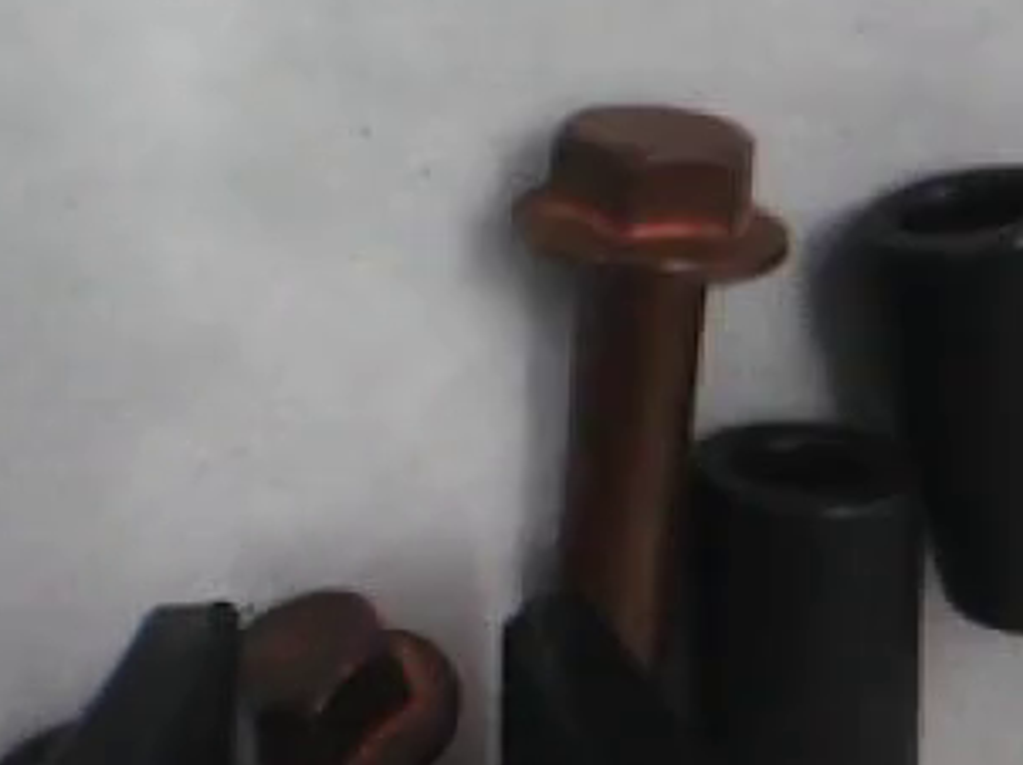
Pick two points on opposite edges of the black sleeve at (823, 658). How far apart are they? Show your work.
True size ≈ 1.7 cm
Endpoints: (692, 658), (919, 658)
Size in pixels = 919 - 692 = 227 px
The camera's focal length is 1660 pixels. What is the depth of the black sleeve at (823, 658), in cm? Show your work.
Depth = focal length · true size / size in pixels = 1660 · 1.7 / 227 = 12.4 cm
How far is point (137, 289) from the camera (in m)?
0.128
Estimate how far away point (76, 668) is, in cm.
13.5
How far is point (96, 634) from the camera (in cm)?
13.4
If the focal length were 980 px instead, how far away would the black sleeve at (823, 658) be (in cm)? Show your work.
Depth = focal length · true size / size in pixels = 980 · 1.7 / 227 = 7.3 cm
